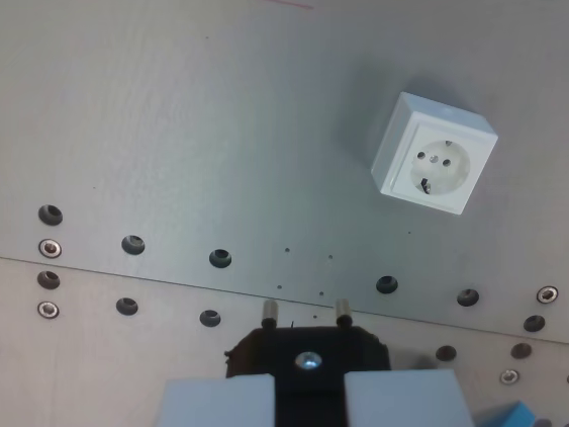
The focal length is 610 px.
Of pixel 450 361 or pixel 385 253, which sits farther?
pixel 450 361

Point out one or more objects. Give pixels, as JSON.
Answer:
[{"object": "black plug", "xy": [307, 357]}]

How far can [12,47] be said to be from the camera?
1.407 feet

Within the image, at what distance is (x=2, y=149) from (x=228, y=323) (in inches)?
8.82

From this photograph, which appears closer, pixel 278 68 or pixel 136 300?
pixel 278 68

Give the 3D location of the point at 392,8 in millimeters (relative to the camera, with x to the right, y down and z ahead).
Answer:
(73, -137, 416)

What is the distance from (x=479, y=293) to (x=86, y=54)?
360mm

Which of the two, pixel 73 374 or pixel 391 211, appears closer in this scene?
pixel 391 211

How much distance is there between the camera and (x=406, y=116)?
40.8cm

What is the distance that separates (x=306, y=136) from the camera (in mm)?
454

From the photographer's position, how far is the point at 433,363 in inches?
21.60

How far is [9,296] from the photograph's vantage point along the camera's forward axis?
0.516m

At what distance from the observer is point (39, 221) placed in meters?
0.486

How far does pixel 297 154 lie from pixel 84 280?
20.7cm

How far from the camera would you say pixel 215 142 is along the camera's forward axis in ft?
1.496

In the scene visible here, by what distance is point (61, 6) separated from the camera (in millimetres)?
417

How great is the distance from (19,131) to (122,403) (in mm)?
262

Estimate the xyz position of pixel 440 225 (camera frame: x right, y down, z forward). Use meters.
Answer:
(0.124, 0.009, 0.487)
